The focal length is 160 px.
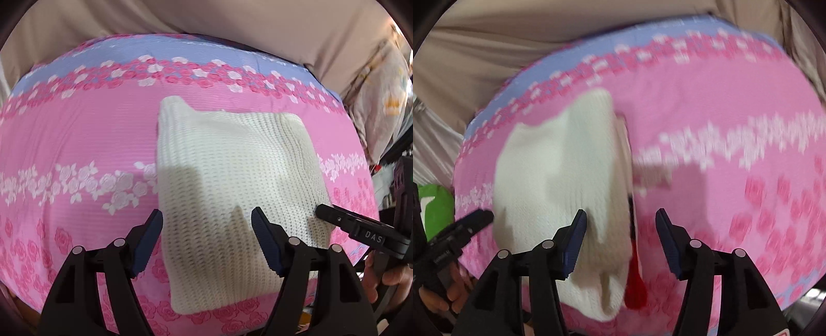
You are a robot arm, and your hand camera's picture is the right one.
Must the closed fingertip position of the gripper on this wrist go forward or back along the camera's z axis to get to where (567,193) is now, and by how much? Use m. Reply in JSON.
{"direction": "forward", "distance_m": 0.024}

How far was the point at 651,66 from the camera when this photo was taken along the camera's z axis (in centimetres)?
25.6

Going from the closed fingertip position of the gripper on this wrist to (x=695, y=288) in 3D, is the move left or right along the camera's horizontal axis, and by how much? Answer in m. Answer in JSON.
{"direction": "right", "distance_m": 0.029}

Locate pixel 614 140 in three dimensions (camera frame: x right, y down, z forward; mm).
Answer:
(-6, -32, 153)

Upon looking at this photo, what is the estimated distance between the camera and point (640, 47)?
0.940 feet

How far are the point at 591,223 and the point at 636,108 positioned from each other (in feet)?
0.611

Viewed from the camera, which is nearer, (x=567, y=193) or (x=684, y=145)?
(x=567, y=193)

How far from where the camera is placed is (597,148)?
150mm

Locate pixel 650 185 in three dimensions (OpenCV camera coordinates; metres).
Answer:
(0.037, 0.015, 0.192)

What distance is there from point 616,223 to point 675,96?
0.687 ft

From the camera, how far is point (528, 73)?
0.461 metres

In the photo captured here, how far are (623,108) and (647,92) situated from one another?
2.04 inches

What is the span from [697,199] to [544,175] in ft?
0.601

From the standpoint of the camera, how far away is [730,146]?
0.174 m

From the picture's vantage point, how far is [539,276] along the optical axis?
52 millimetres

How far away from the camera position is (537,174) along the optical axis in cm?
17.7

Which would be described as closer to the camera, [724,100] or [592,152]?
[592,152]

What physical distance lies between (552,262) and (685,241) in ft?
0.240

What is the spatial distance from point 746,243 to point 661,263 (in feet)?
0.356

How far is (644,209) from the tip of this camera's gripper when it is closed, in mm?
62

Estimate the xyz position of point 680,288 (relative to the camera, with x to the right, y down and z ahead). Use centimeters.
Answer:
(7.0, 13.3, 13.9)

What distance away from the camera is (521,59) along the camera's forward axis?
1.468 feet

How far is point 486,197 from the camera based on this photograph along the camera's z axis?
0.935 feet

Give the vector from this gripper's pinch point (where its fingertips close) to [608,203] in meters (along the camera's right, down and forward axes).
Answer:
(-0.012, -0.011, 0.005)

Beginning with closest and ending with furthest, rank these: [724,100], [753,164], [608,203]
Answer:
1. [608,203]
2. [753,164]
3. [724,100]

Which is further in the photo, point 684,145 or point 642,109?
point 642,109

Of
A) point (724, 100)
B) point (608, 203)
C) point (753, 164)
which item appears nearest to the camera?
point (608, 203)
